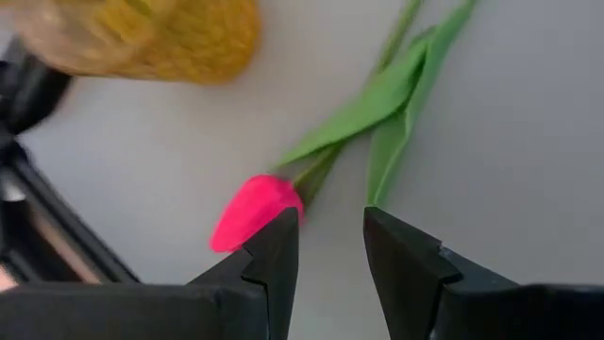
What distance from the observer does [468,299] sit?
50 millimetres

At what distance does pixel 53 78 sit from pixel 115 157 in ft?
0.197

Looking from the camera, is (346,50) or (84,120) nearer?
(346,50)

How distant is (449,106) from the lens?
138 millimetres

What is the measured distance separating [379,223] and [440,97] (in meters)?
0.080

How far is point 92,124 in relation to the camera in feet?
0.610

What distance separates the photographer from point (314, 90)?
0.152m

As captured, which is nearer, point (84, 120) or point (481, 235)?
point (481, 235)

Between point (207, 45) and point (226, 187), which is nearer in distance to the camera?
point (207, 45)

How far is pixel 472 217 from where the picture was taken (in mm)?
142

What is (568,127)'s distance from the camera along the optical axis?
0.419ft

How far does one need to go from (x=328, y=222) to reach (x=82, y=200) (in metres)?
0.160

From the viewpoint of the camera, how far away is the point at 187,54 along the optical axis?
0.116m

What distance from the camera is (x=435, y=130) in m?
0.141

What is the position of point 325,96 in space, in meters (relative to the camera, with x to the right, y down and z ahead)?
(0.010, -0.038, 0.151)

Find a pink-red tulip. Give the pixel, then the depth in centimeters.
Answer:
(255, 210), 14.4 centimeters

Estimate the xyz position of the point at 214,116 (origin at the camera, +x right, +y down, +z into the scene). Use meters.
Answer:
(-0.049, -0.031, 0.167)

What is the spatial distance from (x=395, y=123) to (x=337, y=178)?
39 millimetres
